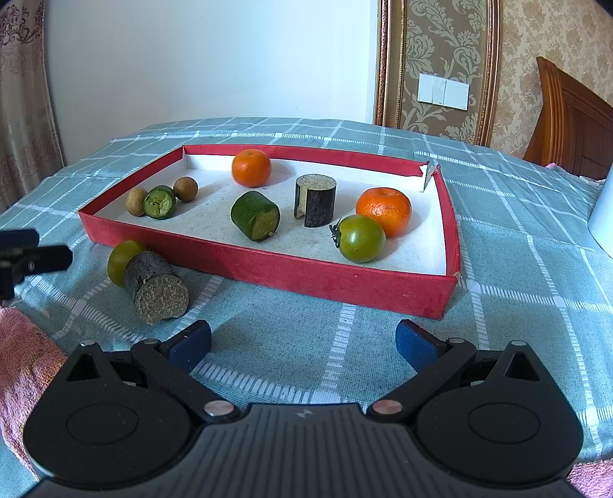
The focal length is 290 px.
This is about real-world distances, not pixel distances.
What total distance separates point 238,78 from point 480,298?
0.873 meters

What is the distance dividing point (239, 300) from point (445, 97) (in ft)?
2.798

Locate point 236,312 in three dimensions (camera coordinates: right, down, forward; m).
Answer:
(-0.041, 0.034, 0.166)

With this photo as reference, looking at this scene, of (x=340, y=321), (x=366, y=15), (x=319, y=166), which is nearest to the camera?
(x=340, y=321)

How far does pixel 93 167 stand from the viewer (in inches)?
16.08

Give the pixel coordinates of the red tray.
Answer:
(268,264)

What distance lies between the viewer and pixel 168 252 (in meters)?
0.186

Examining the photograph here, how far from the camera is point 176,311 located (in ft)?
0.518

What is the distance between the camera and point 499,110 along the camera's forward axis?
28.64 inches

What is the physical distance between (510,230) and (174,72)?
0.971m

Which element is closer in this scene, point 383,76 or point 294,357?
point 294,357

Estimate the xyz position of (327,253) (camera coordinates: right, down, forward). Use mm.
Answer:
(17, -2, 211)

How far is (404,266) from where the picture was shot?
199mm

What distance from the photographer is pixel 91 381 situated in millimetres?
54

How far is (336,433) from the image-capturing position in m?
0.049

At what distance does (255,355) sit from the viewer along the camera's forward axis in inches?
5.63
